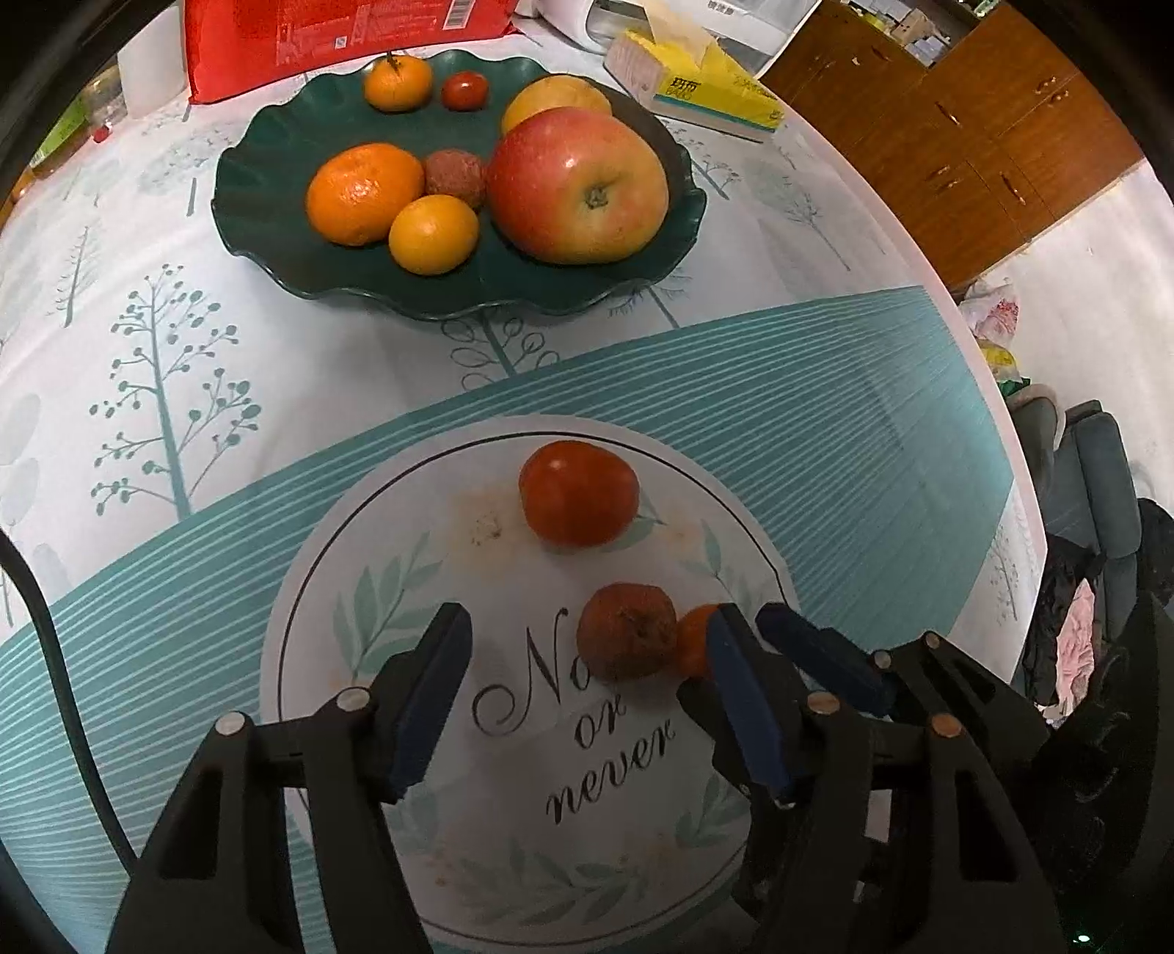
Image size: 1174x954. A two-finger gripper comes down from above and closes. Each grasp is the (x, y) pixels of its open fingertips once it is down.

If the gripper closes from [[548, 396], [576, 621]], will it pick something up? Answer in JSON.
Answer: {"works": true}

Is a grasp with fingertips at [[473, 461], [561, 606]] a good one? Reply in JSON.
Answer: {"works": false, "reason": "slips"}

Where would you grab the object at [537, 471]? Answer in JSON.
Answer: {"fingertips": [[561, 583], [580, 430]]}

